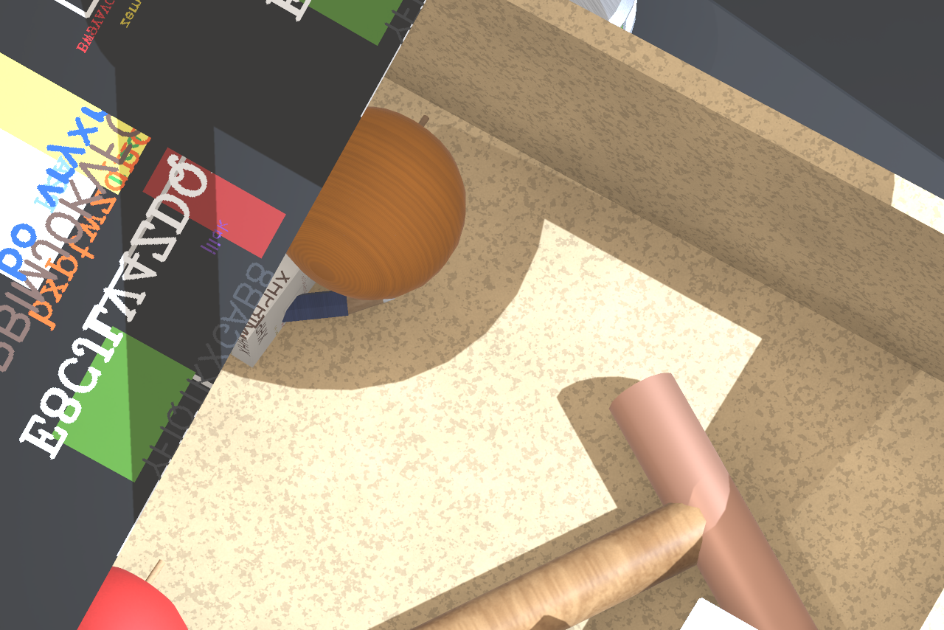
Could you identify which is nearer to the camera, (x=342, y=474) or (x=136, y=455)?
(x=136, y=455)

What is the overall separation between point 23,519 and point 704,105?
0.898 ft

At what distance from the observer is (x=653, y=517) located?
1131 mm

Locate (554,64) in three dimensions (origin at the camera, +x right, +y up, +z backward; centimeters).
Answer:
(2.9, 9.0, -112.8)

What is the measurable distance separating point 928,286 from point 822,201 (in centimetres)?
5.0

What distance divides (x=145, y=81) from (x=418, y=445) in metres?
0.203

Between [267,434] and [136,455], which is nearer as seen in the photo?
[136,455]

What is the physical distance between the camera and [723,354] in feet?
3.869

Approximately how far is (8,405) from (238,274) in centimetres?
8.6

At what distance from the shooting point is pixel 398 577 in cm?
114.7

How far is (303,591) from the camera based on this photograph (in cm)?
114.6

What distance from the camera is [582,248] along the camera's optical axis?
1196 mm

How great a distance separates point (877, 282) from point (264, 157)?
0.778 feet

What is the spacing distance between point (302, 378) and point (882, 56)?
3.681 feet

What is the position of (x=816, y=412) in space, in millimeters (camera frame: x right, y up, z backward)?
(128, -36, -1170)

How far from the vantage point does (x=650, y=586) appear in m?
1.130

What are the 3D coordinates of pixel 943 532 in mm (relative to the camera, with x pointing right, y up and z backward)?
(172, -80, -1152)

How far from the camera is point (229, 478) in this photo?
1.162m

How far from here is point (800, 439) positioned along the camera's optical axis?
116.6 cm

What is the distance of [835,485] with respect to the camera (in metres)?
1.159
